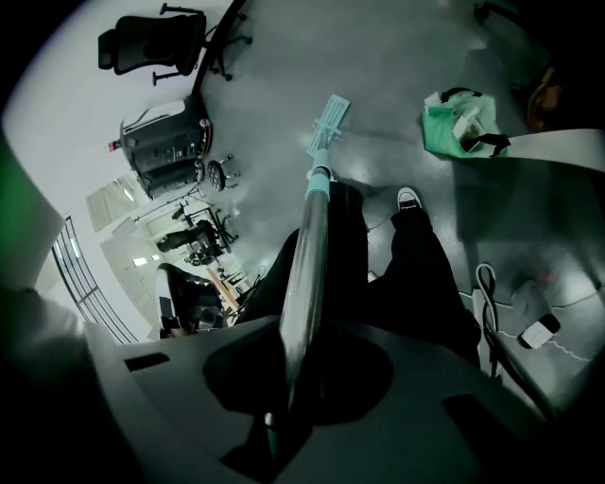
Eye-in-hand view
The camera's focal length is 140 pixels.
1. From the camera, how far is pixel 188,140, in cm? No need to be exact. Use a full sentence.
Pixel 188,140 has a depth from the camera of 118 centimeters.
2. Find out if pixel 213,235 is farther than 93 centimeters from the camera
yes
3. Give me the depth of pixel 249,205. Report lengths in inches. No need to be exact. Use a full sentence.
Pixel 249,205 is at a depth of 61 inches.
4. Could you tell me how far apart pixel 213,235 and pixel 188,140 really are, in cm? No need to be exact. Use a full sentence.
Going straight from pixel 213,235 to pixel 188,140 covers 139 centimeters.
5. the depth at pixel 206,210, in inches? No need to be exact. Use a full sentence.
Along the camera's viewing axis, pixel 206,210 is 106 inches out.
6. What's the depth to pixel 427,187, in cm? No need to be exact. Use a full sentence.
Relative to the camera, pixel 427,187 sits at a depth of 51 centimeters.
